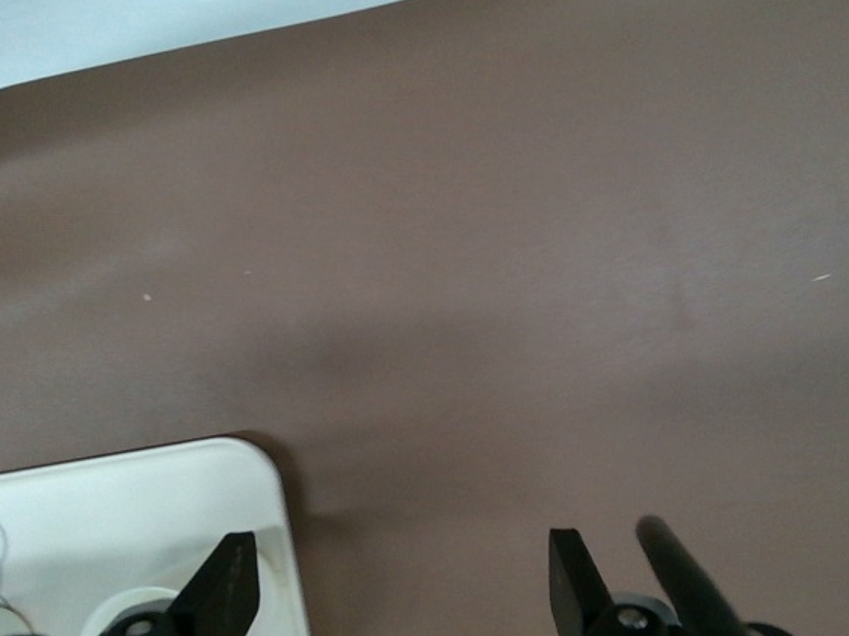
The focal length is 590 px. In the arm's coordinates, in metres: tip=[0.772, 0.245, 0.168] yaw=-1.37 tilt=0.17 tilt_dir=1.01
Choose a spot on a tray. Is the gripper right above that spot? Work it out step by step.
Tray: pixel (136, 520)
Spot straight below the gripper: (455, 437)
Error right in the image: about -0.194 m
Error up in the image: about -0.051 m
Image right, in the arm's axes = (cos(yaw), sin(yaw)) = (cos(-1.37), sin(-1.37)) = (0.199, -0.980)
Image up, in the arm's axes = (-sin(yaw), cos(yaw)) = (0.980, 0.199)
Move = error right * image right + error up * image up = -0.194 * (0.199, -0.980) + (-0.051) * (0.980, 0.199) = (-0.089, 0.180) m
Goal = tip + move = (0.772, 0.245) + (-0.089, 0.180) = (0.683, 0.425) m
Length of the move = sqrt((-0.089)^2 + 0.180^2) = 0.201 m
Lined up (within 0.02 m)? 0.201 >= 0.02, so no
